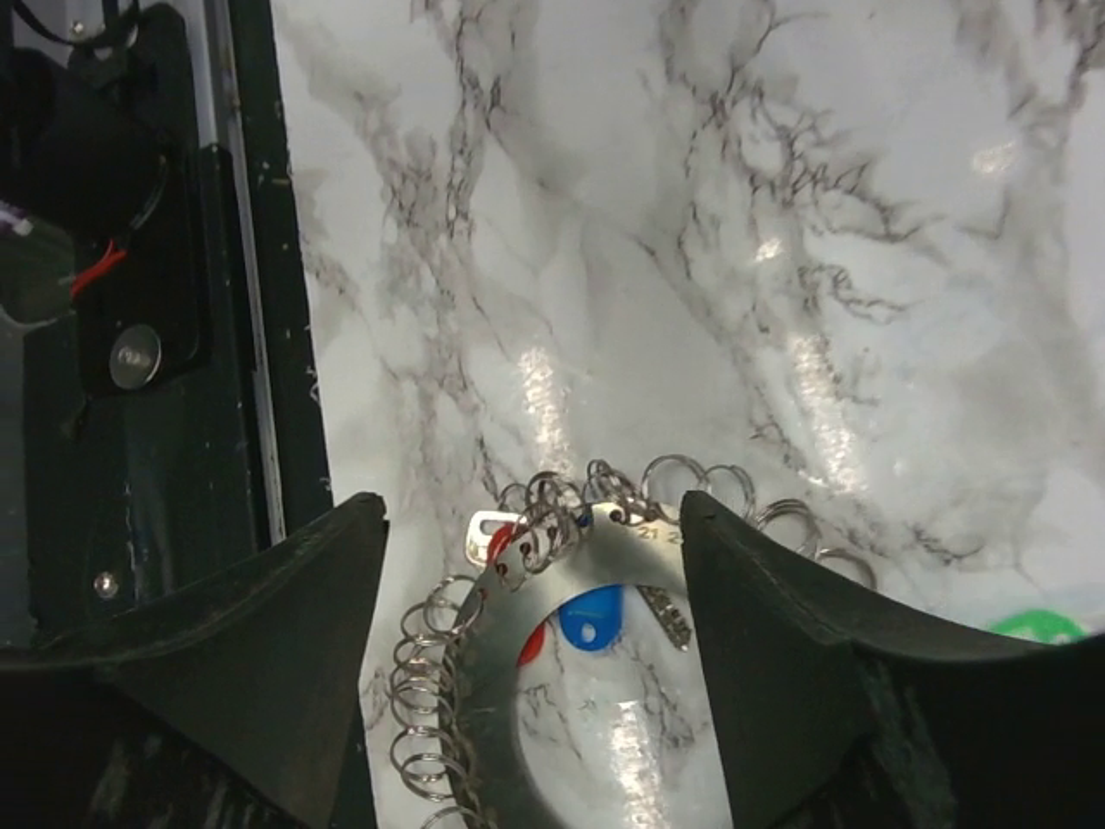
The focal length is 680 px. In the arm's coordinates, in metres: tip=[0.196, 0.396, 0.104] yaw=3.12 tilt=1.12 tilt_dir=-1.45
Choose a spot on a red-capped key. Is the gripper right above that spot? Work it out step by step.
Red-capped key: at (505, 534)
Spot straight below the gripper: (612, 530)
Error right in the picture ≈ -0.039 m
Error up in the picture ≈ 0.000 m
Picture right, in the arm's axes = (cos(yaw), sin(yaw)) = (cos(3.12), sin(3.12)) = (-1.000, 0.022)
Picture up, in the arm's axes = (-sin(yaw), cos(yaw)) = (-0.022, -1.000)
Move = error right × picture right + error up × picture up = -0.039 × (-1.000, 0.022) + 0.000 × (-0.022, -1.000) = (0.039, -0.001) m
New position = tip + move = (0.196, 0.396) + (0.039, -0.001) = (0.235, 0.395) m
Length of the move = √(0.039² + (-0.001)²) = 0.039 m
Lined up (within 0.02 m)? 0.039 ≥ 0.02, so no
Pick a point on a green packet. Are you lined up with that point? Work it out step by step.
Green packet: at (1038, 626)
Spot straight below the gripper: (612, 530)
Error right in the picture ≈ 0.122 m
Error up in the picture ≈ -0.030 m
Picture right, in the arm's axes = (cos(yaw), sin(yaw)) = (cos(3.12), sin(3.12)) = (-1.000, 0.022)
Picture up, in the arm's axes = (-sin(yaw), cos(yaw)) = (-0.022, -1.000)
Move = error right × picture right + error up × picture up = 0.122 × (-1.000, 0.022) + (-0.030) × (-0.022, -1.000) = (-0.121, 0.033) m
New position = tip + move = (0.196, 0.396) + (-0.121, 0.033) = (0.075, 0.429) m
Length of the move = √((-0.121)² + 0.033²) = 0.125 m
Lined up (within 0.02 m)? 0.125 ≥ 0.02, so no
